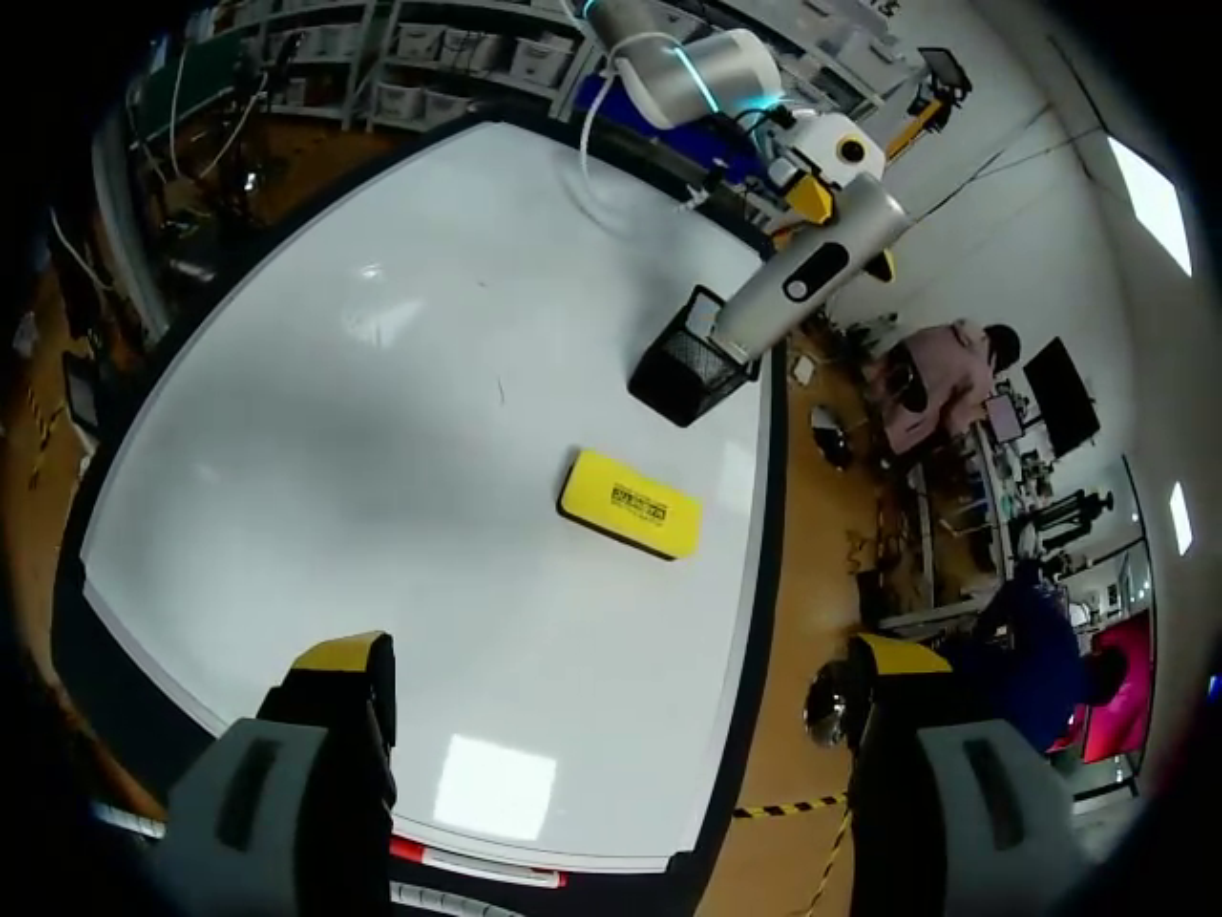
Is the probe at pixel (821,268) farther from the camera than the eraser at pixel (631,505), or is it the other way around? The eraser.
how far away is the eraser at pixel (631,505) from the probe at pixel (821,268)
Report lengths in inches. 8.7 inches.
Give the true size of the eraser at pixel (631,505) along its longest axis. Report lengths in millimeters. 114 millimeters.
